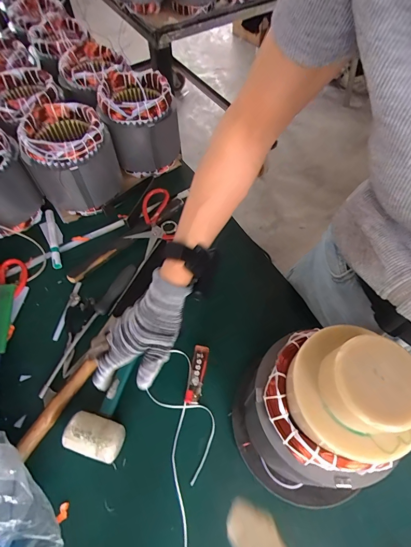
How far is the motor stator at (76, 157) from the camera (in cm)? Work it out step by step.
Opposite edges: (45, 104), (98, 209)
Actual size across the line of sight ≈ 21.9 cm
Size in pixels = √((98 - 45)² + (209 - 104)²) = 118 px
Focal length ≈ 310 px
Distance from the camera = focal length × actual size / size in pixels = 310 × 21.9 / 118 = 57.5 cm
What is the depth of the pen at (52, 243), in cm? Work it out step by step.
Opposite edges: (49, 209), (57, 269)
Actual size across the line of sight ≈ 11.6 cm
Size in pixels = √((57 - 49)² + (269 - 209)²) = 61 px
Distance from the camera = focal length × actual size / size in pixels = 310 × 11.6 / 61 = 59.0 cm
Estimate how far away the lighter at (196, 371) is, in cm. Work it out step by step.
Opposite edges: (201, 345), (190, 405)
Actual size across the line of sight ≈ 9.4 cm
Size in pixels = √((201 - 190)² + (405 - 345)²) = 61 px
Distance from the camera = focal length × actual size / size in pixels = 310 × 9.4 / 61 = 47.8 cm
